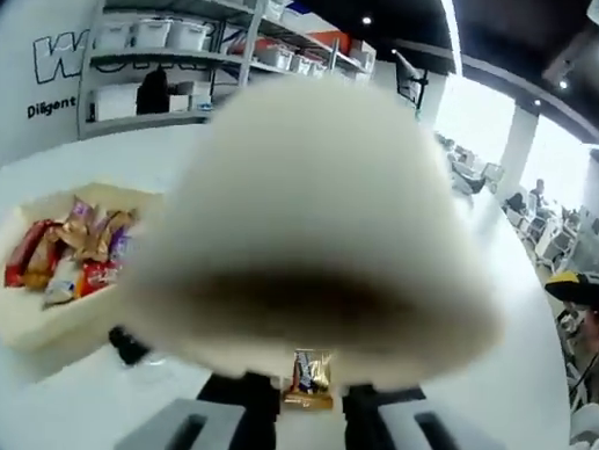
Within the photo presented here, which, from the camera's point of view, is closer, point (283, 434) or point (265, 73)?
point (283, 434)

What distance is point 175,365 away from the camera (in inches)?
4.23

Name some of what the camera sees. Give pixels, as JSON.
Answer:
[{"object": "pale open container", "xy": [14, 306]}, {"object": "small gold-wrapped snack", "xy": [307, 378]}]

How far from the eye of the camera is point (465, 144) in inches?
160.91

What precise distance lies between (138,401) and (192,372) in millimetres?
38

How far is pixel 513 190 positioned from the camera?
3.726m

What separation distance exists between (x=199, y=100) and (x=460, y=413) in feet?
8.363

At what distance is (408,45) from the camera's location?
12.049ft

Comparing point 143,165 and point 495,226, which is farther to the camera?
point 495,226

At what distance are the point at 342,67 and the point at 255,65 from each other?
2502mm

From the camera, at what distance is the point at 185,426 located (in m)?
0.042

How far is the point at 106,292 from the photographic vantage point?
0.330 ft

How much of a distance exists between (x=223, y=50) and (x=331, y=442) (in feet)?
8.459

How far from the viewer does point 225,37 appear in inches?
82.25

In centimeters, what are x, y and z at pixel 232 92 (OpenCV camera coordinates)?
(-79.9, -156.7, 250.4)

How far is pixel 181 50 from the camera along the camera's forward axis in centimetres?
135.3

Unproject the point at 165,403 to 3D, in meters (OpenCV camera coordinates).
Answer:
(-0.070, 0.089, 0.086)

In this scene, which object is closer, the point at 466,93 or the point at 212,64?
the point at 212,64
